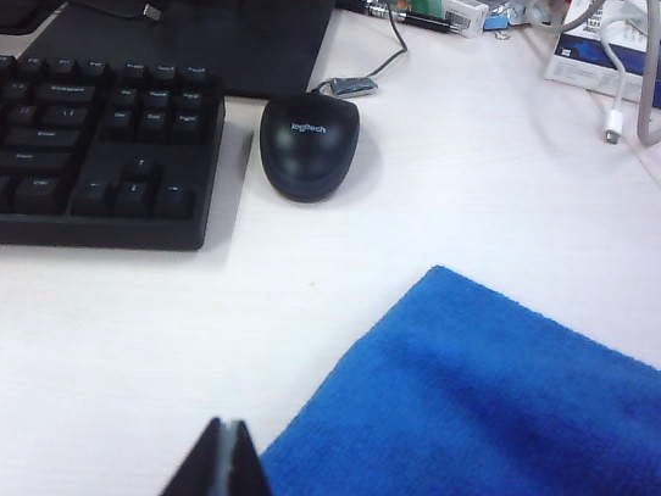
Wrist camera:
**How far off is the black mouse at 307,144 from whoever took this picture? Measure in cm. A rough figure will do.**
Roughly 32 centimetres.

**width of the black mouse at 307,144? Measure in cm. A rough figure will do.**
Roughly 6 centimetres.

